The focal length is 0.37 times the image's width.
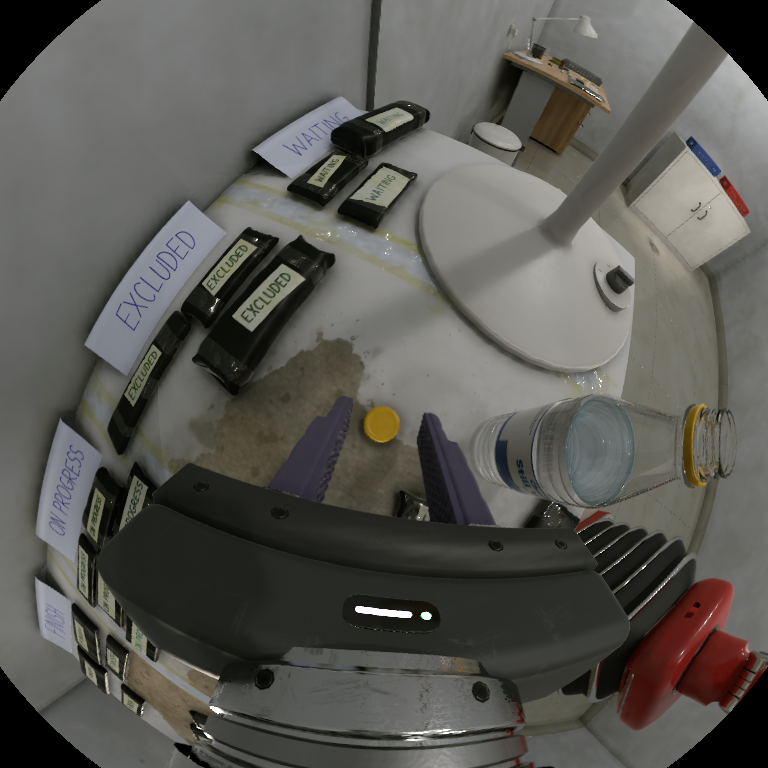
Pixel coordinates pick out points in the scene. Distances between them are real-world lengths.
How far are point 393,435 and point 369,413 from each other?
27 millimetres

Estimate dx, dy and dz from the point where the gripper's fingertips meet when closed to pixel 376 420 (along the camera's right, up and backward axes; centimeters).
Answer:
(-0.8, -0.4, -3.3)

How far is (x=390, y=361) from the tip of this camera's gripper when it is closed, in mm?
74

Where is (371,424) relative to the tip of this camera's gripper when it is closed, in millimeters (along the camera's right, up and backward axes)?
(-12, -8, -32)

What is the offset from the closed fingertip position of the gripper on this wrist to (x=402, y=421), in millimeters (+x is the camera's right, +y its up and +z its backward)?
(15, -7, -47)

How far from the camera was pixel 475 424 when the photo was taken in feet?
0.84

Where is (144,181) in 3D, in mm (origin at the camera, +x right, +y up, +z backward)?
(-262, 221, -178)

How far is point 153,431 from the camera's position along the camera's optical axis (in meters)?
0.23

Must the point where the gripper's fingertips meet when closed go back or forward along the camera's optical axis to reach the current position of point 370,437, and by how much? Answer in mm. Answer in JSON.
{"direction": "forward", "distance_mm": 30}

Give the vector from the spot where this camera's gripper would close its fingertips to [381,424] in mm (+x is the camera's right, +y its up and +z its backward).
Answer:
(-3, -8, -32)

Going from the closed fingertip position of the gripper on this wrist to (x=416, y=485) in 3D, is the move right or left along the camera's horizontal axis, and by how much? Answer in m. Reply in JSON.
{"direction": "right", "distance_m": 0.028}

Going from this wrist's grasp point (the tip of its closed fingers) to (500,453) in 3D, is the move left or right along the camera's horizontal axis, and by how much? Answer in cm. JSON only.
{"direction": "right", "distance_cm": 7.8}

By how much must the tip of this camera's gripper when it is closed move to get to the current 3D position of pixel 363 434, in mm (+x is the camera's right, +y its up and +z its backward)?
(-19, -18, -42)

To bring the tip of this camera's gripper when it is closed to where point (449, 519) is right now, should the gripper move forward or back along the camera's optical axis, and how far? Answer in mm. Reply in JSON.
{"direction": "back", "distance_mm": 108}

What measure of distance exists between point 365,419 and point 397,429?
0.092ft

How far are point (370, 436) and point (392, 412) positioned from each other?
0.090 feet

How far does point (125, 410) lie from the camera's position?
8.52 inches

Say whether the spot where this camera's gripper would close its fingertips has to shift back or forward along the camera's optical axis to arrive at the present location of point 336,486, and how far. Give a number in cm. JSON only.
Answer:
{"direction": "forward", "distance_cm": 3.1}

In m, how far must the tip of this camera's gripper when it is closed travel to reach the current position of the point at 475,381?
0.11

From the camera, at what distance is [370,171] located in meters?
0.32
